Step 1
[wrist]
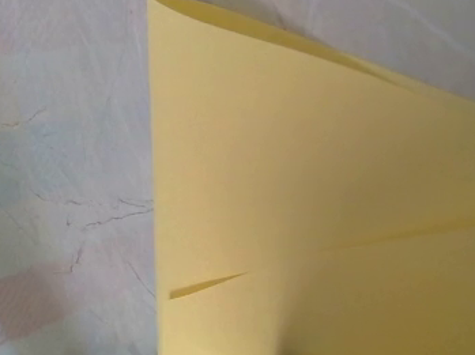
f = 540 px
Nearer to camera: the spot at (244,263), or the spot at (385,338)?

the spot at (385,338)

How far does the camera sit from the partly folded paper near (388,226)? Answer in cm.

6.6 cm

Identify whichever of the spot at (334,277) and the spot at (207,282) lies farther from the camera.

the spot at (207,282)

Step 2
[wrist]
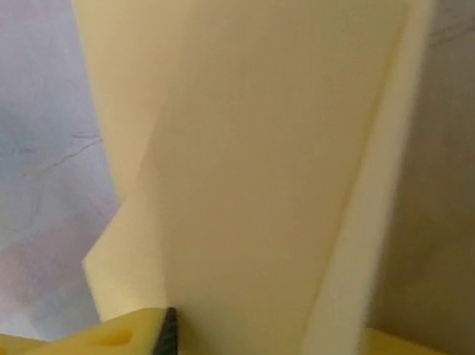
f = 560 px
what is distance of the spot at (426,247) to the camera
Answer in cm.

7.6 cm

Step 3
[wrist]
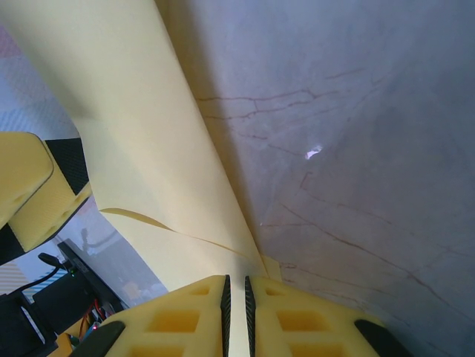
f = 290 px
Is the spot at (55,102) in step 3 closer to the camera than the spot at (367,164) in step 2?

no

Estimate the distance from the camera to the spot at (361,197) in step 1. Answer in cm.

6.8 cm

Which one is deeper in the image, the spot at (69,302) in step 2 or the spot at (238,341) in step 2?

the spot at (69,302) in step 2

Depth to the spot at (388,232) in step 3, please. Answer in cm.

5.1 cm

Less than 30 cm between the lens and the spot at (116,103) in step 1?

yes

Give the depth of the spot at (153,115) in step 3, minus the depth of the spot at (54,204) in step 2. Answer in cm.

-7.3 cm

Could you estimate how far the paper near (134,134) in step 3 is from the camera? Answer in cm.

9.4 cm

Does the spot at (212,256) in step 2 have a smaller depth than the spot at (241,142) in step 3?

no

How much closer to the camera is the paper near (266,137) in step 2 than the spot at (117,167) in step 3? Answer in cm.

3.9 cm

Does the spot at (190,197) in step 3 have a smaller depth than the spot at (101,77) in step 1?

yes

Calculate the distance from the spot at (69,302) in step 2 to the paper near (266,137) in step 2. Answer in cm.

12.4 cm

